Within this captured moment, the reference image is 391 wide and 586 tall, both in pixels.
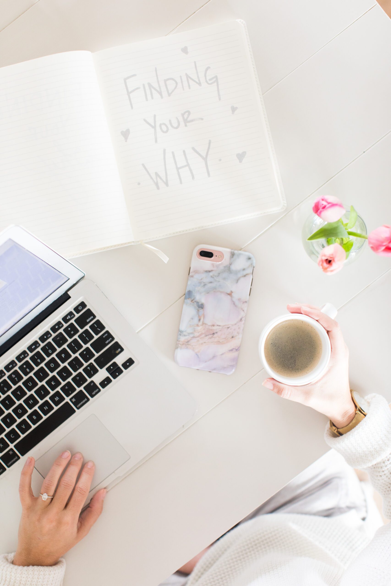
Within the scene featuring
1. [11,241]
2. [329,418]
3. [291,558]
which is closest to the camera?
[11,241]

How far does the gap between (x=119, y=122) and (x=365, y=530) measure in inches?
39.0

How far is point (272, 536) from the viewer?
0.78m

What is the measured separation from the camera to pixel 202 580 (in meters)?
0.75

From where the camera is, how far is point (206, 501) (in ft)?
1.91

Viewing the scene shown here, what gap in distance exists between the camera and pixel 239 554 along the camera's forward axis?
0.77 m

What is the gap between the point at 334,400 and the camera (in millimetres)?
548

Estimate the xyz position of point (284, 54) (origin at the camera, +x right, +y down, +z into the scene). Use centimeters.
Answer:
(15, -40, 61)

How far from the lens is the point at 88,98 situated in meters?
0.59

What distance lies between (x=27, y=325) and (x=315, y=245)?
0.47 meters

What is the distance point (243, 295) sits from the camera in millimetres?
594

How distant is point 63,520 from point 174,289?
0.41 metres

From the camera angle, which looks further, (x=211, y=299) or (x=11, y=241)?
(x=211, y=299)

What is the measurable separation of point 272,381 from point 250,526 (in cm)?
52

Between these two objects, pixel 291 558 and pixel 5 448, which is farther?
pixel 291 558

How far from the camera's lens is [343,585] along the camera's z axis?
0.58m

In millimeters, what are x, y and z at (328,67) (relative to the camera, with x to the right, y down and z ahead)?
(220, -374, 604)

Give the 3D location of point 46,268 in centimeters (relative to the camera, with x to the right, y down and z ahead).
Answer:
(-22, -4, 54)

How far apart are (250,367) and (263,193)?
28 cm

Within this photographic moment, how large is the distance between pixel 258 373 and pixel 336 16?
602 millimetres

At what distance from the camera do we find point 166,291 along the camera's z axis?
2.00 ft

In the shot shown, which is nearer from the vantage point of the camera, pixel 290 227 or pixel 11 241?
pixel 11 241

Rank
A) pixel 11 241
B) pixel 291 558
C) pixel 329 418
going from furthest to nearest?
pixel 291 558
pixel 329 418
pixel 11 241
